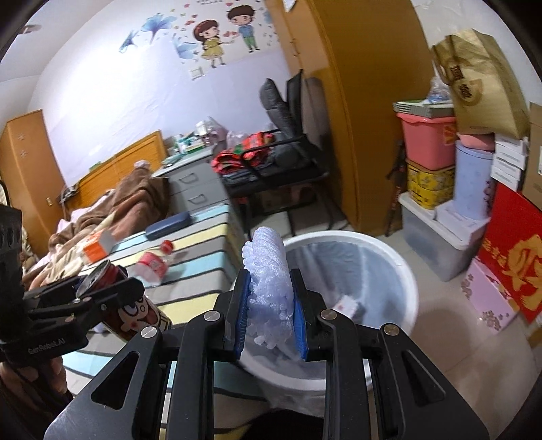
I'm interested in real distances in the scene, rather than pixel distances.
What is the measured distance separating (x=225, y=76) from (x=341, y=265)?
1475 millimetres

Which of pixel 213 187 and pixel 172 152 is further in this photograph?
pixel 172 152

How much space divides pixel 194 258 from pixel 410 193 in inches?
34.66

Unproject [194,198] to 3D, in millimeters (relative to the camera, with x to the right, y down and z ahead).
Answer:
(-410, -150, 1155)

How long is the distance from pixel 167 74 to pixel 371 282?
1.728m

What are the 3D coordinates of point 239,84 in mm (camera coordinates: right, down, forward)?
(-188, -997, 1235)

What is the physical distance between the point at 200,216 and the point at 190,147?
33.62 inches

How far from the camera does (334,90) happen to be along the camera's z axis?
0.645m

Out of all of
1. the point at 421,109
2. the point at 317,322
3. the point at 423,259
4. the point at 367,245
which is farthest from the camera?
the point at 423,259

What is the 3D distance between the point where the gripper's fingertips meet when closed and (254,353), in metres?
0.125

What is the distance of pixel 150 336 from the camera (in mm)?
59

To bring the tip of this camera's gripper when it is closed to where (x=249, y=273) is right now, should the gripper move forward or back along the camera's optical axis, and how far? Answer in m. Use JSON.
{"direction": "back", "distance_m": 0.021}

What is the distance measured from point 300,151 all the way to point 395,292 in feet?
2.466

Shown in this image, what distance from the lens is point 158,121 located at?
1308 millimetres

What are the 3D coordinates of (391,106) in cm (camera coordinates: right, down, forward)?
(49.9, -46.8, 62.0)

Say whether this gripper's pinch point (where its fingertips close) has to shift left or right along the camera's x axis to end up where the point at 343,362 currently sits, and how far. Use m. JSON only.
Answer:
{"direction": "right", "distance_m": 0.022}

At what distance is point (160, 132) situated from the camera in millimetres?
1295

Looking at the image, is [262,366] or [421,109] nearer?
[262,366]

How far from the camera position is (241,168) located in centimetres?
90.5

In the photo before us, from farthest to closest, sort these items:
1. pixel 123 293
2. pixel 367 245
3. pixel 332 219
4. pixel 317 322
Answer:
pixel 332 219
pixel 367 245
pixel 123 293
pixel 317 322

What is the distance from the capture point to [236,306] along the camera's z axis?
0.082 m

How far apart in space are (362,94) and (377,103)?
0.072 metres

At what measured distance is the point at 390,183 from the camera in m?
0.804

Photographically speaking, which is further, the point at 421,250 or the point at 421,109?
the point at 421,250

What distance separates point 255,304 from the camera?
92 mm

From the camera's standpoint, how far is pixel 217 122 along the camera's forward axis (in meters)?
1.367

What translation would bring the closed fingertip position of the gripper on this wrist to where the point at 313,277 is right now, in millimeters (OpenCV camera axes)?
(83, 57, 224)
